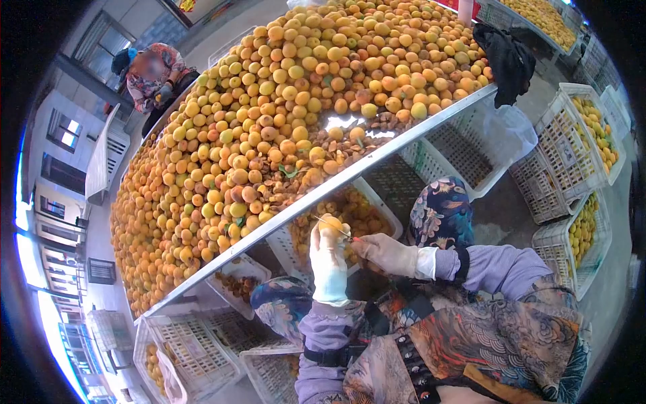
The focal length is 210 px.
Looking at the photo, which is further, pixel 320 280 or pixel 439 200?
pixel 439 200

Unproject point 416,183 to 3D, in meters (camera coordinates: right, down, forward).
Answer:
(0.363, -0.101, 0.834)

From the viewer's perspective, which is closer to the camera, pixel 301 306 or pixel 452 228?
pixel 452 228

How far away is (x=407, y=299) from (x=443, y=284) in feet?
0.274

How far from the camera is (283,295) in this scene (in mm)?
416

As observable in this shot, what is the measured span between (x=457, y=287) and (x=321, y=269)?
0.285 m

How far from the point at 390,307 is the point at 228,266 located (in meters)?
0.900

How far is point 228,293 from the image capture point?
34.50 inches

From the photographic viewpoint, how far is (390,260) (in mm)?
313

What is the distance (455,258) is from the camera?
28.7 centimetres

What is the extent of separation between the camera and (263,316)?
394mm

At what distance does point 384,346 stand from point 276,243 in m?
0.496

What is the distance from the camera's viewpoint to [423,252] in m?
0.314

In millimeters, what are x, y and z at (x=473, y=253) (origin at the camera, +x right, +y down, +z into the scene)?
(240, 79, 283)

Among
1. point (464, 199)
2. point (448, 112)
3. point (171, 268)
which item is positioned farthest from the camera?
point (171, 268)

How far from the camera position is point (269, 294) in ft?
1.358

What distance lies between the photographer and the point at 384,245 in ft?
1.065

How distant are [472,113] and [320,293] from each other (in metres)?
0.874

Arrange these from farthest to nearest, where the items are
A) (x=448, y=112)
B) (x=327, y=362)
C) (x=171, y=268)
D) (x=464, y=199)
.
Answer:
1. (x=171, y=268)
2. (x=448, y=112)
3. (x=464, y=199)
4. (x=327, y=362)

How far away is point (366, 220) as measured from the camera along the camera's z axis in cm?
66.4

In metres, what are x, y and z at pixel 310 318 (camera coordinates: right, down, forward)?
(-0.037, 0.193, 0.321)

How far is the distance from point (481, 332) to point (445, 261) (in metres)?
0.140

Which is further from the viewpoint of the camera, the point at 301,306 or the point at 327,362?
the point at 301,306
